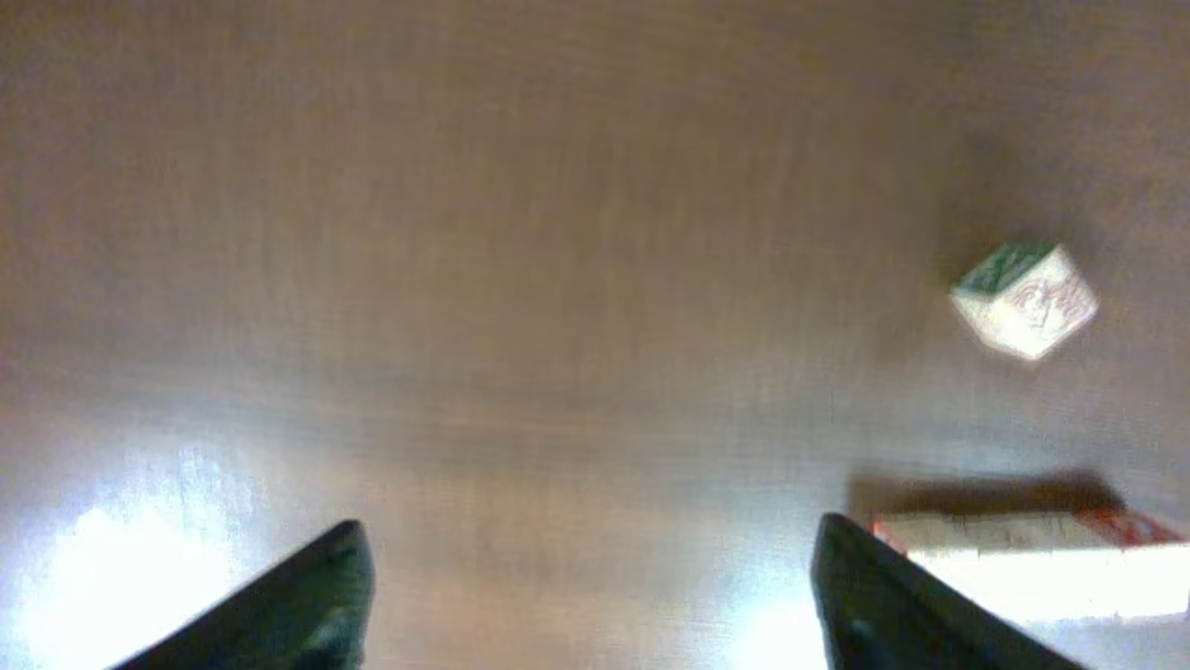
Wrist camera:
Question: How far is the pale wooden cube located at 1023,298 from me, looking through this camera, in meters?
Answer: About 0.221 m from the camera.

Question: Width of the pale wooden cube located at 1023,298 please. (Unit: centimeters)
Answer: Approximately 4.4 cm.

